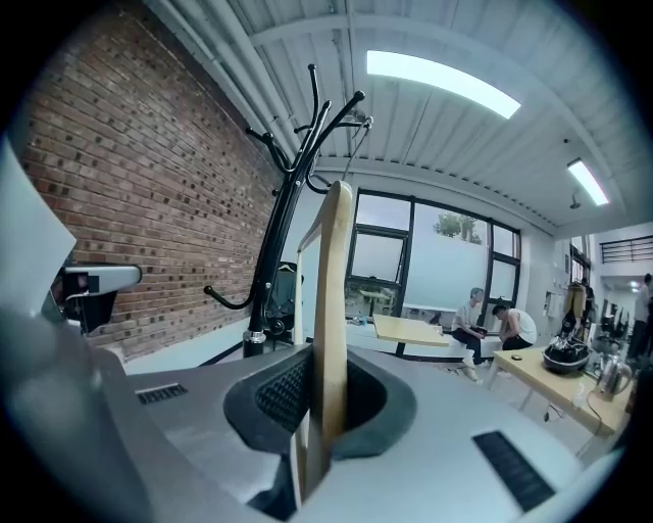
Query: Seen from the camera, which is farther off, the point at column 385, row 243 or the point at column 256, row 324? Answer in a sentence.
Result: Of the point at column 385, row 243 and the point at column 256, row 324, the more distant from the viewpoint is the point at column 385, row 243.
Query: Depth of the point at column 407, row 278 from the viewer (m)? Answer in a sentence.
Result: Seen from the camera, the point at column 407, row 278 lies at a depth of 2.23 metres.
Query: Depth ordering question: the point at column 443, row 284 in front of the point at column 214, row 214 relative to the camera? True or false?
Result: false
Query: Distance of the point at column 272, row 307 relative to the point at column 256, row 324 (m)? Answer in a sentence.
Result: A straight line from the point at column 256, row 324 to the point at column 272, row 307 would be 1.91 metres long.
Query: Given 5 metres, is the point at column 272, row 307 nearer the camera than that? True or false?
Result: true
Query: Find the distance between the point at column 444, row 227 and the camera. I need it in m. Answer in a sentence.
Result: Relative to the camera, the point at column 444, row 227 sits at a depth of 2.14 metres.
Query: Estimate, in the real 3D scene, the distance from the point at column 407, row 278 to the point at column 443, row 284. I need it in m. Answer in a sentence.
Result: As the crow flies, the point at column 407, row 278 to the point at column 443, row 284 is 0.65 metres.
